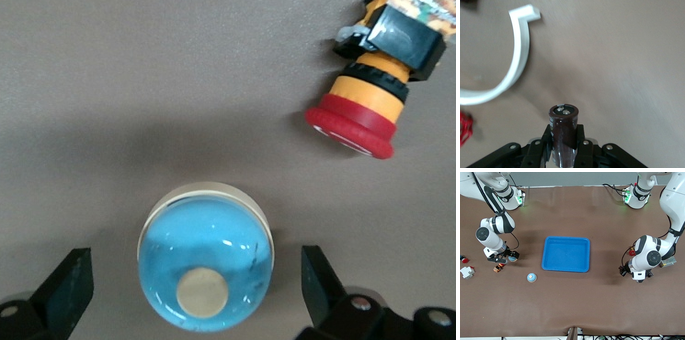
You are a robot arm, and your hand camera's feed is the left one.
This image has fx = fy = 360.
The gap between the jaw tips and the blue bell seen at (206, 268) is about 3.2 centimeters.
